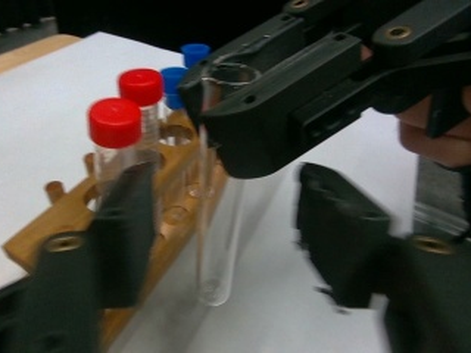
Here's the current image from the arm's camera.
(1) open gripper how much for the red screw cap at [114, 112]? Report lengths in centimeters. Round it.
Solution: Around 2 cm
(2) Seen from the camera, which is farther off, the blue cap at [196, 50] or the red screw cap at [114, 112]?
Solution: The blue cap
(3) Can you estimate how far the blue cap at [196, 50] is from the red screw cap at [114, 112]? Report lengths in centimeters. Round it.
Solution: Around 9 cm
